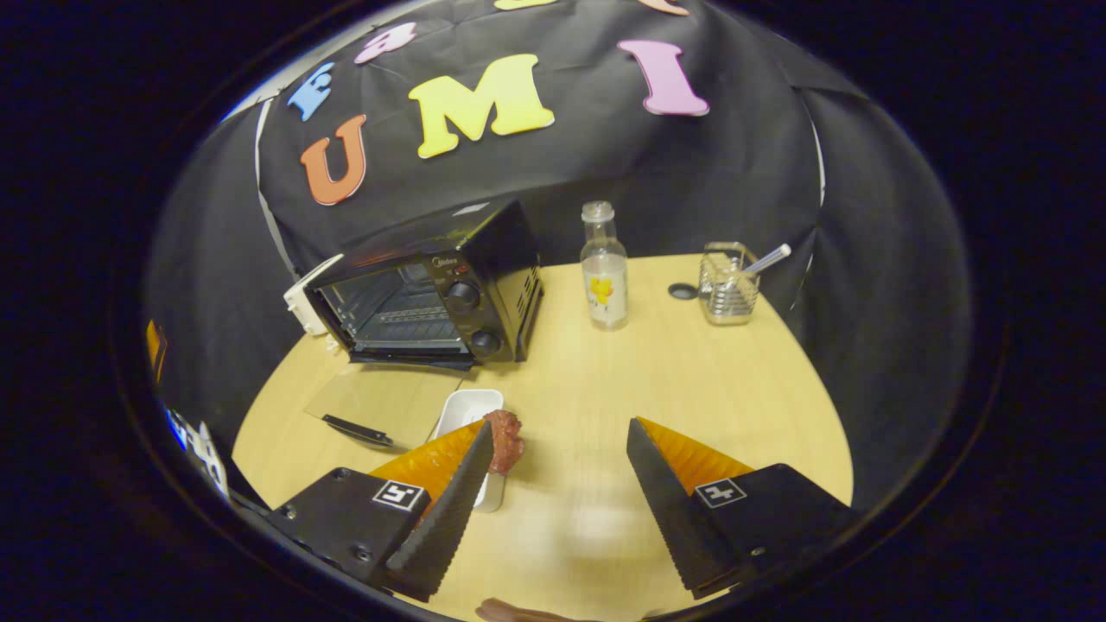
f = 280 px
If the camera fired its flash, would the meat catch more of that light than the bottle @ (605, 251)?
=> yes
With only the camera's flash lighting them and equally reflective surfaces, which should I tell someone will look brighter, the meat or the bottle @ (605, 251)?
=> the meat
